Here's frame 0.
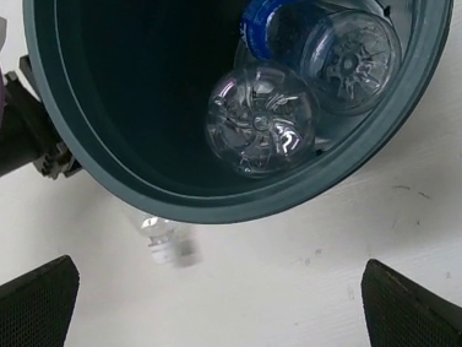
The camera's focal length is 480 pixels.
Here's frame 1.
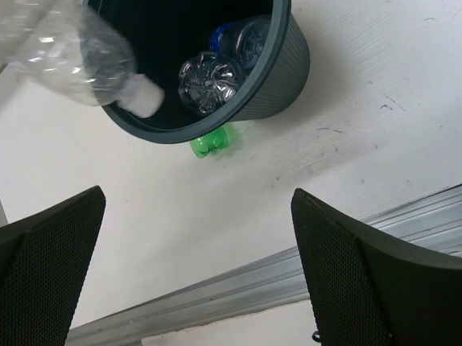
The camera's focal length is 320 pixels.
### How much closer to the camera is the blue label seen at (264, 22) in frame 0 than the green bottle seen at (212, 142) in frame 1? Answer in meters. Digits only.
0.142

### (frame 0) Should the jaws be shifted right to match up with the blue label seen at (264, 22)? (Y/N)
Y

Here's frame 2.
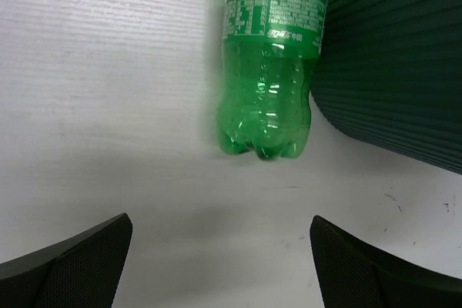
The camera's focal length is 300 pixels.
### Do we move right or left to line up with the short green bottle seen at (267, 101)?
right

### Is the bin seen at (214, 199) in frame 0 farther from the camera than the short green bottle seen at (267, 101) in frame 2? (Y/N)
Y

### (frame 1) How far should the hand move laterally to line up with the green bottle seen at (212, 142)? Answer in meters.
right 0.007

